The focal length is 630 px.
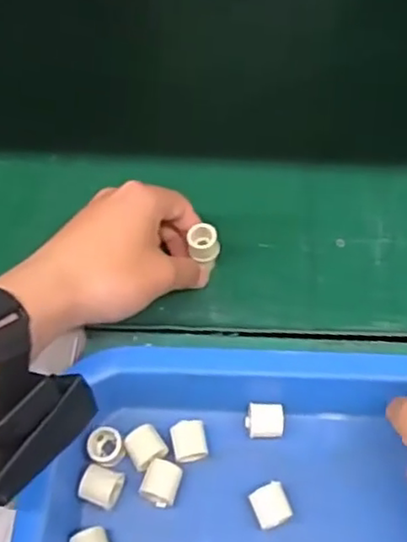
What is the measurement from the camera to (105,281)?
0.353m

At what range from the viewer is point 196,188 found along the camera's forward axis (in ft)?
1.612

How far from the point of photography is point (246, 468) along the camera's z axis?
37.6cm

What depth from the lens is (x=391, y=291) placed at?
44.3 centimetres

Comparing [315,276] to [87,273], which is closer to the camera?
[87,273]

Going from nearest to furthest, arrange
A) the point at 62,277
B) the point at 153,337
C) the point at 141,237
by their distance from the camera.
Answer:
the point at 62,277 → the point at 141,237 → the point at 153,337

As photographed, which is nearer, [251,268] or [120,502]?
[120,502]

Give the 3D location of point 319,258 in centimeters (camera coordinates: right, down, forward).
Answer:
(8.5, -1.0, 45.7)

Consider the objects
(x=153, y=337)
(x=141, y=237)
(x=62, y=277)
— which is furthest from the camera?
(x=153, y=337)

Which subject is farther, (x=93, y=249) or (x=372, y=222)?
(x=372, y=222)

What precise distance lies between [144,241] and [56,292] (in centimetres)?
6.5

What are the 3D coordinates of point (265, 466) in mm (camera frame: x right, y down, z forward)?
(36, 111, 377)

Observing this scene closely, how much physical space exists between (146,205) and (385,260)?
183 mm

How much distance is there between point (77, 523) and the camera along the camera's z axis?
36.3 cm

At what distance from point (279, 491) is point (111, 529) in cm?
9.3

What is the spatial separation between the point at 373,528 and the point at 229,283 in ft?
0.572

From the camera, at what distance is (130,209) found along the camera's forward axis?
1.227ft

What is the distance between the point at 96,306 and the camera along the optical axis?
13.81 inches

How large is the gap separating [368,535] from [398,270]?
176 mm

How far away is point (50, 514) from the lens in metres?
0.343

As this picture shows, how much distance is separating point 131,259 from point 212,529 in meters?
0.155

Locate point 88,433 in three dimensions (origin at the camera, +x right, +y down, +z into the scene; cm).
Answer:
(-6.6, 9.1, 37.8)

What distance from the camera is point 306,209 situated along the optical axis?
0.480m
